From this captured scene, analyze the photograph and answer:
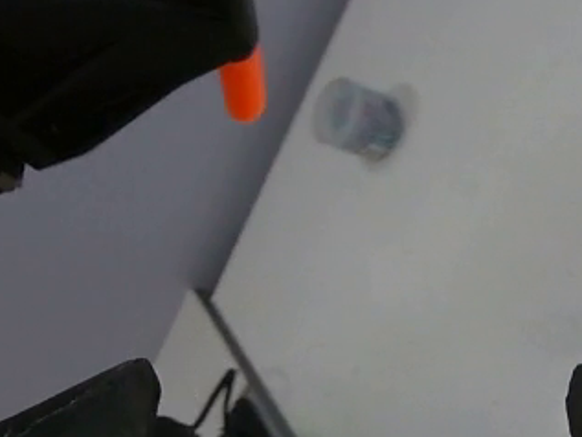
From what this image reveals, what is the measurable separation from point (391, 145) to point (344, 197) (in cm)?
7.0

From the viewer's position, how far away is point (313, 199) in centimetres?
71.0

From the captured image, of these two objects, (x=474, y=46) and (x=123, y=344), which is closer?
(x=474, y=46)

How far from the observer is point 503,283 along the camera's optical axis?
478 mm

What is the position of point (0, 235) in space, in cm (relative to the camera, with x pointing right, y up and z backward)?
(-29.1, -2.0, -77.4)

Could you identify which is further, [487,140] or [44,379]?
[44,379]

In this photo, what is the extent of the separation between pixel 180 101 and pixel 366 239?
0.277 m

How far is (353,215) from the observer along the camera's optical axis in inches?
25.43

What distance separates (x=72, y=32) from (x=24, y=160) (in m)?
0.051

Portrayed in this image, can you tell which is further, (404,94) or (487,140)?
(404,94)

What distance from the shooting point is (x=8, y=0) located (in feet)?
0.709

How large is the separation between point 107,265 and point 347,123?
14.24 inches

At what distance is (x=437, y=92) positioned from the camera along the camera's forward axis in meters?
0.593

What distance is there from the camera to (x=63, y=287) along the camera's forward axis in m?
0.823

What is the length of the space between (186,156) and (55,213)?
0.480ft

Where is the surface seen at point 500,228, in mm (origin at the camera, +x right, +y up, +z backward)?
(147, -7, -495)

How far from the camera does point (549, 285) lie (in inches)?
17.55

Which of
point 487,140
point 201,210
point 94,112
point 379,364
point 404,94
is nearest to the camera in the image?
point 94,112

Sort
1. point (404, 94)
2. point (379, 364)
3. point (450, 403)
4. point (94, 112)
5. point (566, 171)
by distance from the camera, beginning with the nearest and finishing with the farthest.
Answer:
point (94, 112)
point (566, 171)
point (450, 403)
point (379, 364)
point (404, 94)

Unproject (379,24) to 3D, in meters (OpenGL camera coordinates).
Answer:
(0.084, 0.181, -0.691)

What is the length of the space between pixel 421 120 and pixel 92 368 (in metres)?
0.511

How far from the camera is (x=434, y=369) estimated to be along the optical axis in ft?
1.682

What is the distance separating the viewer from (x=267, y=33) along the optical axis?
788 millimetres
